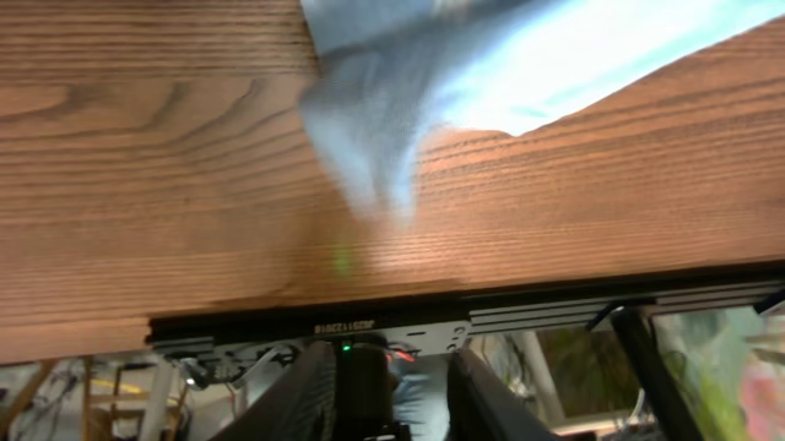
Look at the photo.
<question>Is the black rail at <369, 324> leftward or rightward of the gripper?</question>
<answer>left</answer>
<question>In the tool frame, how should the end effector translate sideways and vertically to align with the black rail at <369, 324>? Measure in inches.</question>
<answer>0.7 in to the left, then 5.3 in down</answer>
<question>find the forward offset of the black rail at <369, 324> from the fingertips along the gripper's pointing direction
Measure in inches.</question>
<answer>approx. 6.7 in</answer>
